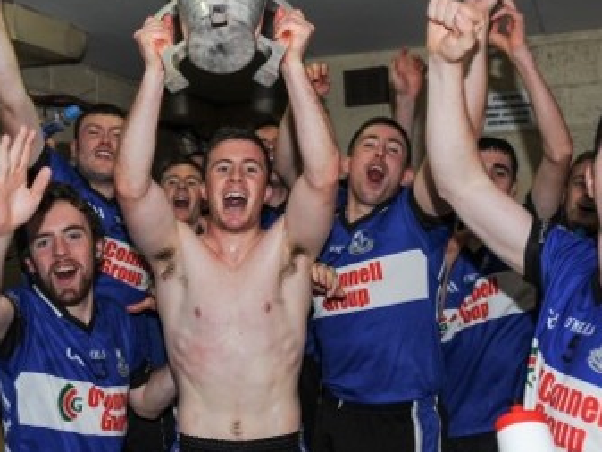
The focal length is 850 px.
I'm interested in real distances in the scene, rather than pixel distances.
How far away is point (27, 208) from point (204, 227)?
1086mm

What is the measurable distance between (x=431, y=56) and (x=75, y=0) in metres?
3.68

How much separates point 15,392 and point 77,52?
367cm

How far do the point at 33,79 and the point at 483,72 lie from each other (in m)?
4.43

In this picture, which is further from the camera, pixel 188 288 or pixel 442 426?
pixel 442 426

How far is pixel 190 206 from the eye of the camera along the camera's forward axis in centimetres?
422

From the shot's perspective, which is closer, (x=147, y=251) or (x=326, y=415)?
(x=147, y=251)

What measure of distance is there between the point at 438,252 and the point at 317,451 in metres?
0.98

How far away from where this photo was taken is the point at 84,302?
3157mm

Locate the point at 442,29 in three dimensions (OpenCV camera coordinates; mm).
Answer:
(368, -513, 2276)

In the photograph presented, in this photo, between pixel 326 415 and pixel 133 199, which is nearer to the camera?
pixel 133 199

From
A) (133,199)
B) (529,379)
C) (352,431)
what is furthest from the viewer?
(352,431)

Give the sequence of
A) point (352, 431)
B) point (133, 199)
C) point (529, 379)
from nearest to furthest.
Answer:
1. point (529, 379)
2. point (133, 199)
3. point (352, 431)

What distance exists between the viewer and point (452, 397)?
3.84 metres

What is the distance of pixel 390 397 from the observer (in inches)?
137

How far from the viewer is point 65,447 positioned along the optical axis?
9.50 ft

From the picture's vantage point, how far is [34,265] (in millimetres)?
3127

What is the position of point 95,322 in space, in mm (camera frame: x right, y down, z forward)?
(-773, 363, 3171)

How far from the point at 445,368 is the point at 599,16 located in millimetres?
3584

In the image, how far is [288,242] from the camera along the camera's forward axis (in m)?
3.06

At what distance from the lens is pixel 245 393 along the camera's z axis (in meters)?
2.93

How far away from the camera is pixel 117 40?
20.7 feet

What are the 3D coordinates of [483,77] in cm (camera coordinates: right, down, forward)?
(58, -47, 278)
